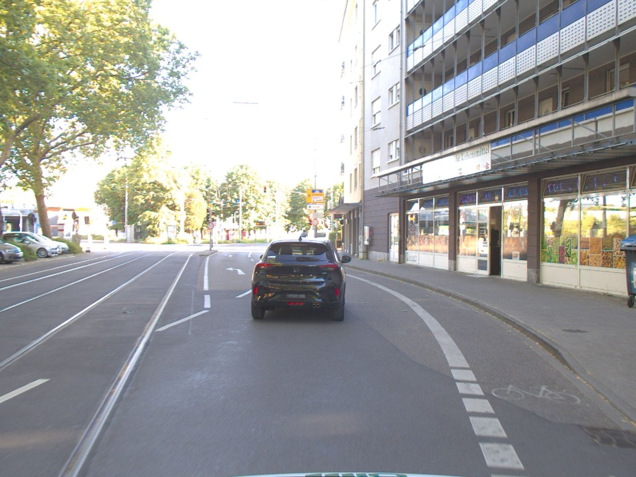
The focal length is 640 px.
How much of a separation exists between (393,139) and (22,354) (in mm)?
27118

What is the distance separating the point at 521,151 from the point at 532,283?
4.00 m

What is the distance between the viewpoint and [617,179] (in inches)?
663

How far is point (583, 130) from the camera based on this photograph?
656 inches

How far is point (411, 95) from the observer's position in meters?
31.5

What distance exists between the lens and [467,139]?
24214 millimetres

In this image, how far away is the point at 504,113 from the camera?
82.4ft

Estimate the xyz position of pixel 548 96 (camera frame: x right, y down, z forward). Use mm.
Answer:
(7788, -4576, 21610)

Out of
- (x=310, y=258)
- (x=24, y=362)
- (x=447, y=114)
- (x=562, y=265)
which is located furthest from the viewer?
(x=447, y=114)

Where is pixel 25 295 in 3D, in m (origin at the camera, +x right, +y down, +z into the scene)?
(-7.23, 1.35, 15.91)

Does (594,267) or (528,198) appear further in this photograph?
(528,198)

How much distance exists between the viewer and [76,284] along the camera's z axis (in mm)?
20141

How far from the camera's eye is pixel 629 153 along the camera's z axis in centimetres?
1435

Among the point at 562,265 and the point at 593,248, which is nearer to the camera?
the point at 593,248

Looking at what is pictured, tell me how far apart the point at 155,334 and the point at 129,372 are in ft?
8.66

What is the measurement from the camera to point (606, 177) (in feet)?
56.1

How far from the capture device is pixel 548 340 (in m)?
9.31

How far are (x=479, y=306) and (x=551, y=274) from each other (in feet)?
16.2

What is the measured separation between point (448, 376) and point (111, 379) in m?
3.71

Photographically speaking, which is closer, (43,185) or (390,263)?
(390,263)

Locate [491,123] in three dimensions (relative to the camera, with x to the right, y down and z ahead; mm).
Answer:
(7139, -4485, 26273)

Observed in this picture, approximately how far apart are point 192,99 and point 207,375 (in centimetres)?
3592

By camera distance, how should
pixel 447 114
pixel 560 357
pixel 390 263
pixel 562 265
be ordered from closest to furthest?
pixel 560 357 → pixel 562 265 → pixel 447 114 → pixel 390 263
